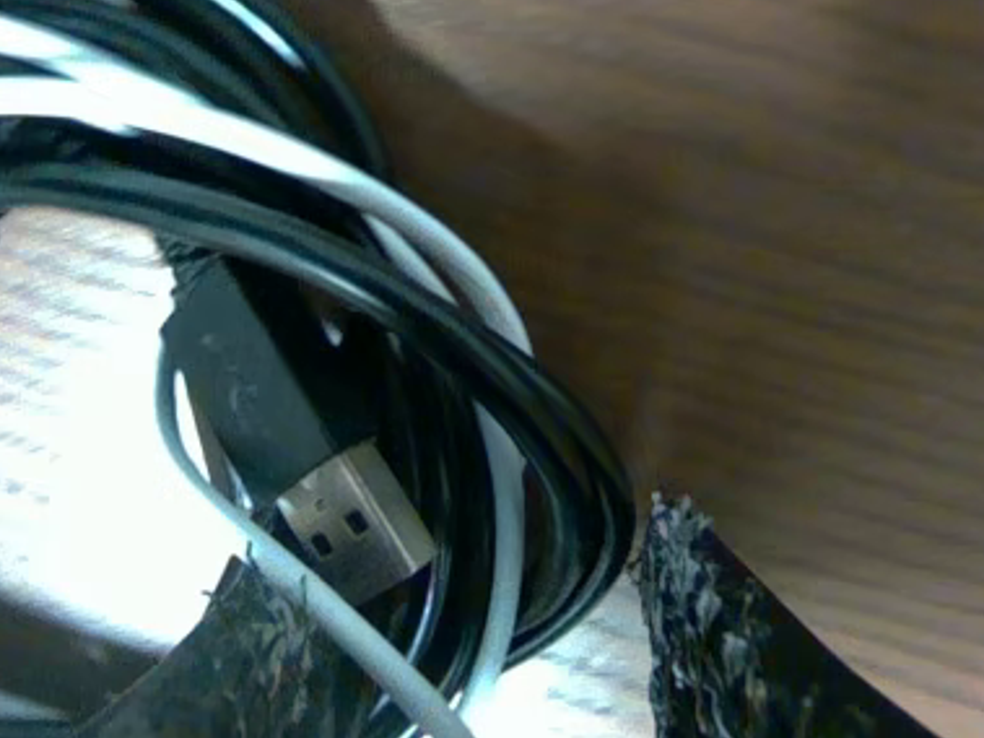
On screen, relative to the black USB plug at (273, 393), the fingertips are lower.
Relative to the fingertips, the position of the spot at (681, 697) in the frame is lower.
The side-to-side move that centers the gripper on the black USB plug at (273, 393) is 0.8 inches left.
